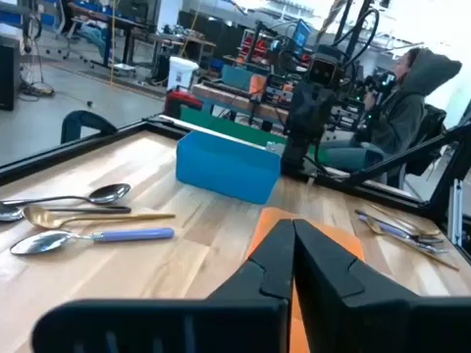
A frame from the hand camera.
Input: I need the approach-axis distance from the fingertips to the gold spoon at x=39, y=216. Measure in centimetres. Leave out the unit.
Output: 21.6
Input: Left or right of the gripper: the gold spoon at x=39, y=216?
Output: left
